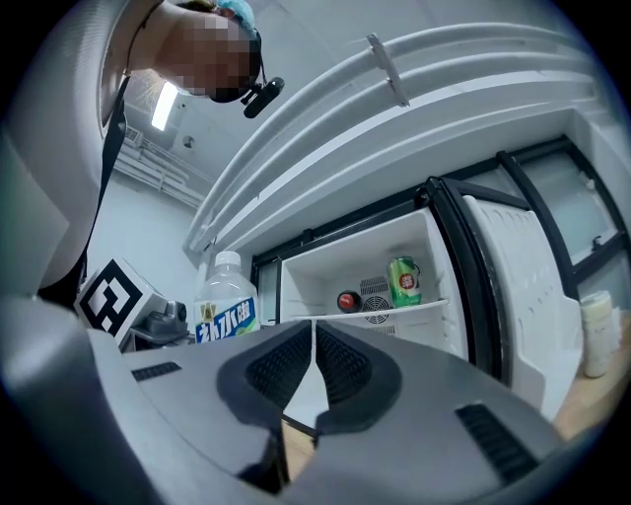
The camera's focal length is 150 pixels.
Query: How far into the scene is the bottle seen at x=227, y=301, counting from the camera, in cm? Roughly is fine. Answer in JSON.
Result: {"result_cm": 12}
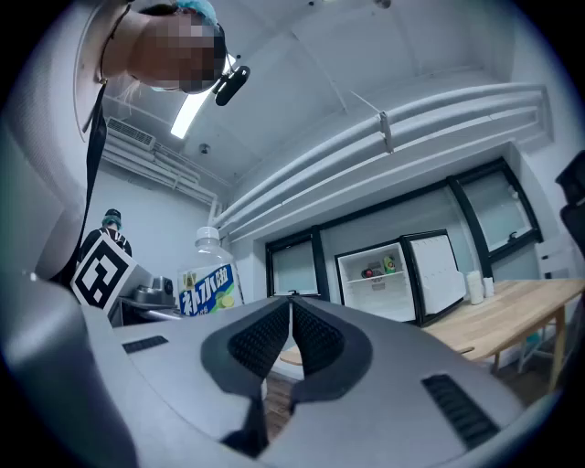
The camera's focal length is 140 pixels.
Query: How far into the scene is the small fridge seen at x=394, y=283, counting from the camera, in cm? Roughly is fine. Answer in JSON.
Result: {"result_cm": 74}
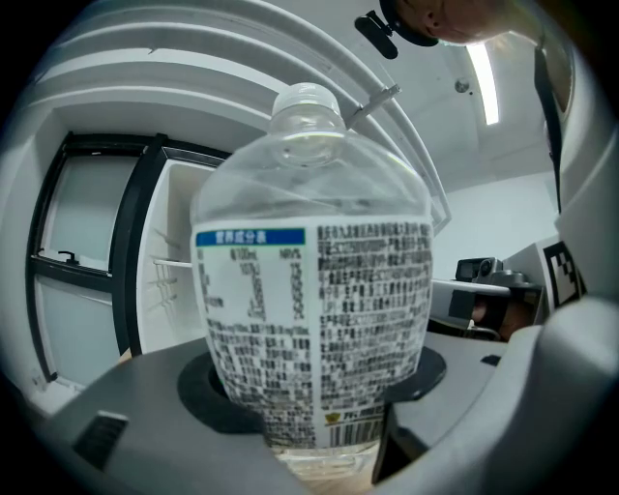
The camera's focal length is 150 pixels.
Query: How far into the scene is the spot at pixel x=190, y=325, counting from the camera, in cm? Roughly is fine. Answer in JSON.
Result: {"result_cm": 29}
